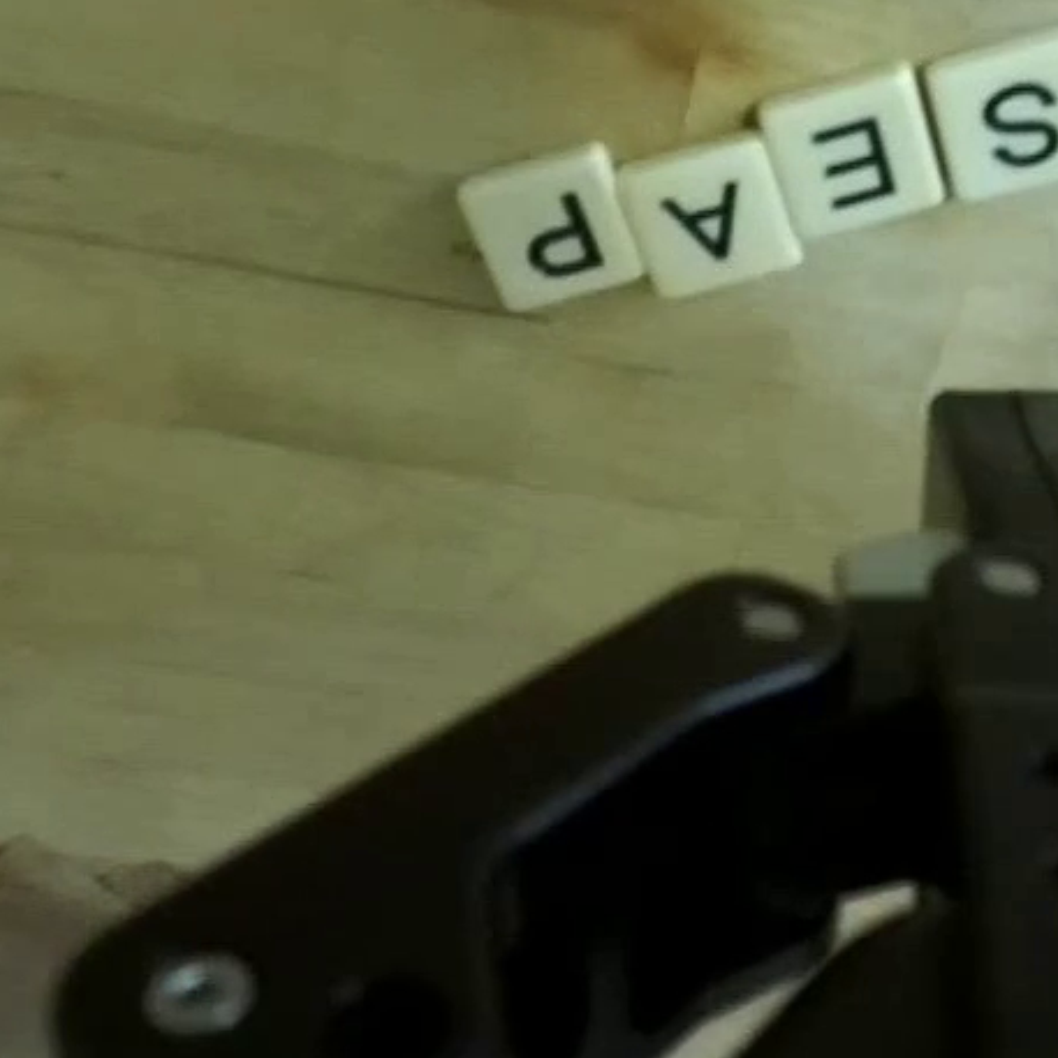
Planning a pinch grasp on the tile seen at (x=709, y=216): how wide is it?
I'd estimate 1.9 cm.
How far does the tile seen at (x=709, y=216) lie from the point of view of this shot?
Its depth is about 20.5 cm.
